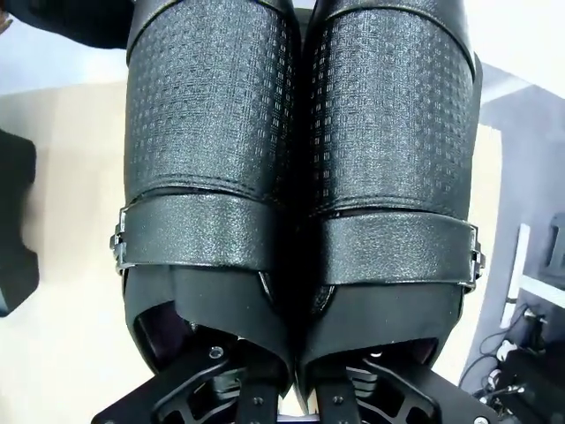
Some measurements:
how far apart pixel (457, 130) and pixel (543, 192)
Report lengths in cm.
Around 160.2 centimeters, point to point.
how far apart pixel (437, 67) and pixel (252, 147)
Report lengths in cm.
Around 7.5 centimeters, point to point.
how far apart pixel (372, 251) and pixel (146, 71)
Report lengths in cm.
Around 10.5 centimeters, point to point.
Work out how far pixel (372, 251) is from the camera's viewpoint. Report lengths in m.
Pixel (372, 251) sits about 0.095 meters away.
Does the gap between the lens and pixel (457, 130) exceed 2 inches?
yes
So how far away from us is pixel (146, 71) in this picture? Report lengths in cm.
The depth is 10.8 centimeters.
